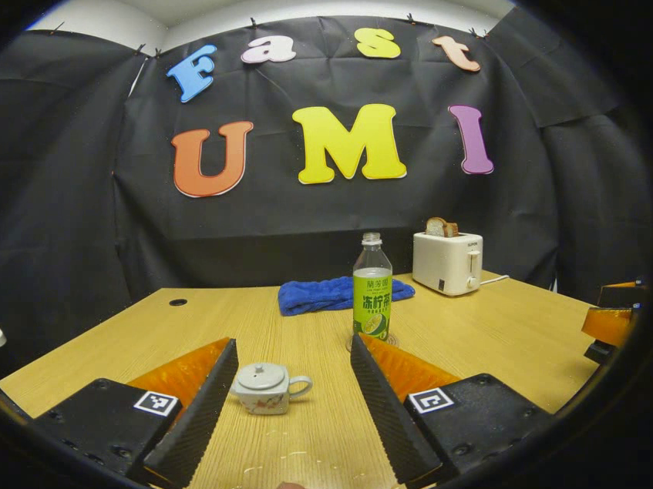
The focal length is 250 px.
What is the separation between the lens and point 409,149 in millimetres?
685

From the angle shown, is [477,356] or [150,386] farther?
[477,356]

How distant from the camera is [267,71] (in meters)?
0.69

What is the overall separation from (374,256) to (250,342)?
268 mm

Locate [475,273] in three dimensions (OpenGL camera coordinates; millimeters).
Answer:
(351, -77, -498)

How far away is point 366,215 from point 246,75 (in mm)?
758

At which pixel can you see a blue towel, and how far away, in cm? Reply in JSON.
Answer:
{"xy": [338, 294], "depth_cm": 53.2}

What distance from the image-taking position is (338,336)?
15.98 inches

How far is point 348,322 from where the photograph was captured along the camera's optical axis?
465 mm

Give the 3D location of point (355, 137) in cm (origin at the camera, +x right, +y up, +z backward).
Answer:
(9.8, 37.2, -69.2)

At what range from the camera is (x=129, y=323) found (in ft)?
1.31

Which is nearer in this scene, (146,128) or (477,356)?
(477,356)

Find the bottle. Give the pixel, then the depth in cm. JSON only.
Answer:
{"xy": [372, 288], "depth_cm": 31.9}

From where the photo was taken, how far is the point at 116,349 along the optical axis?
282mm

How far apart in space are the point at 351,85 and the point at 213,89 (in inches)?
20.78

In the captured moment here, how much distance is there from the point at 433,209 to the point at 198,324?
717 millimetres

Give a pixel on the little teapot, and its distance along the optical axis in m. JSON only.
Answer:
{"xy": [265, 388], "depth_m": 0.191}

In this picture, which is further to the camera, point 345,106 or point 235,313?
point 345,106

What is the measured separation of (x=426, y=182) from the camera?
0.68 meters

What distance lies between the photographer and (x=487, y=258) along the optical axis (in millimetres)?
728
